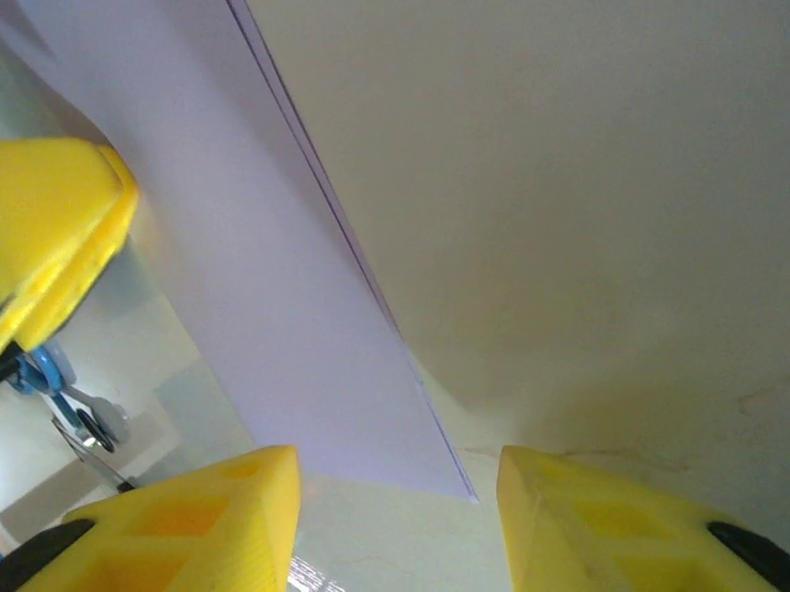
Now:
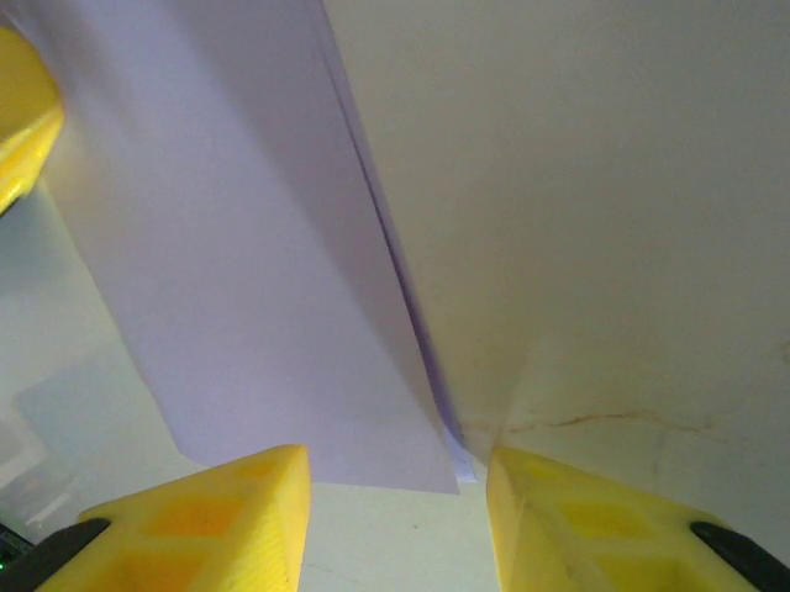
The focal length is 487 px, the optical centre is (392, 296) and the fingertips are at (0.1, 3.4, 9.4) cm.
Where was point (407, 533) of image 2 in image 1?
[448, 534]
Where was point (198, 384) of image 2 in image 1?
[262, 395]
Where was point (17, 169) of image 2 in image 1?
[109, 236]
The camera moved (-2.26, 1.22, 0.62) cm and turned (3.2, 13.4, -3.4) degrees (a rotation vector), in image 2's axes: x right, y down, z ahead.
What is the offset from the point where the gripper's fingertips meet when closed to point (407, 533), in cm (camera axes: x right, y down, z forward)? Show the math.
Same point in image 1: (448, 534)
Lens distortion: small
Without the rotation = (448, 534) rotated by (-3.2, -13.4, 3.4) degrees = (318, 569)
Shift in x = 318 - 407 = -89 px
Pixels from centre = 318 - 392 = -74 px
Depth = (focal length × move right - pixels from centre × move ahead) / shift = (487 × (-2.26) - (-74) × 0.62) / (-89) = (-1100.62 - (-45.88)) / (-89) = -1054.74 / (-89) = 11.9 cm
Right of the camera = (x - centre x) × depth / focal length = (407 - 392) × 11.9 / 487 = 0.4 cm
Down from the camera = (y - centre y) × depth / focal length = (533 - 296) × 11.9 / 487 = 5.8 cm
Offset = (right, down, depth) - fingertips = (0.4, 5.8, 11.9) - (0.1, 3.4, 9.4) = (0.3, 2.4, 2.5) cm
Between the fingers? no
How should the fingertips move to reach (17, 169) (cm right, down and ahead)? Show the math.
Same point in image 1: (109, 236)
Lens distortion: small
Without the rotation = (109, 236) rotated by (-3.2, -13.4, 3.4) degrees = (-64, 231)
Shift in x = -64 - 17 = -81 px
Pixels from centre = -64 - 392 = -456 px
Depth = (focal length × move right - pixels from centre × move ahead) / shift = (487 × (-2.26) - (-456) × 0.62) / (-81) = (-1100.62 - (-282.72)) / (-81) = -817.9 / (-81) = 10.1 cm
Right of the camera = (x - centre x) × depth / focal length = (17 - 392) × 10.1 / 487 = -7.8 cm
Down from the camera = (y - centre y) × depth / focal length = (169 - 296) × 10.1 / 487 = -2.6 cm
Offset = (right, down, depth) - fingertips = (-7.8, -2.6, 10.1) - (0.1, 3.4, 9.4) = (-7.9, -6.0, 0.7) cm
Between the fingers? no
